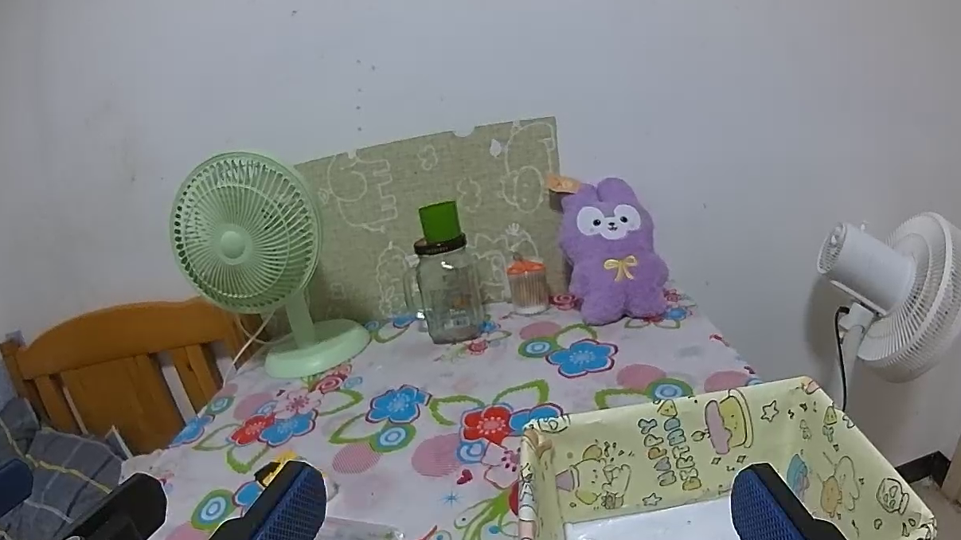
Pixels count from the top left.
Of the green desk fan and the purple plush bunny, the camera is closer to the green desk fan.
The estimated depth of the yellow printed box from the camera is 29.8 centimetres.
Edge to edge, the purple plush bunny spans 11.8 centimetres.
